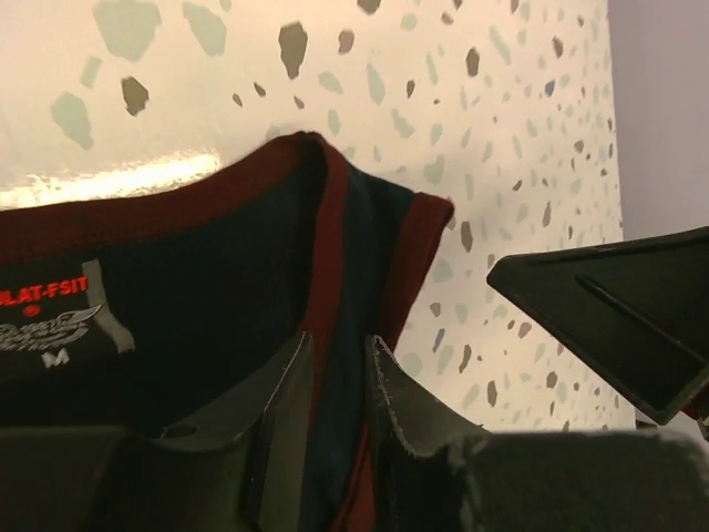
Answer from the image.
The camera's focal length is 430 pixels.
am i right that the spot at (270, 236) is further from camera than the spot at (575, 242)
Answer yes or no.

No.

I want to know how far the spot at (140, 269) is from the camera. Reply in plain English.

By my estimate, the spot at (140, 269) is 147 millimetres from the camera.

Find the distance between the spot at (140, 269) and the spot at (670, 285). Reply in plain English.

The estimated distance from the spot at (670, 285) to the spot at (140, 269) is 180 millimetres.

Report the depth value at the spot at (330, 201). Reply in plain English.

The z-distance from the camera to the spot at (330, 201) is 195 millimetres.

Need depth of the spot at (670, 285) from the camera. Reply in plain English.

In this image, the depth of the spot at (670, 285) is roughly 144 millimetres.

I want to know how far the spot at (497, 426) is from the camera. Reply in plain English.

The spot at (497, 426) sits 323 millimetres from the camera.

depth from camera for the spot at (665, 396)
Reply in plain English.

Relative to the camera, the spot at (665, 396) sits at a depth of 139 millimetres.

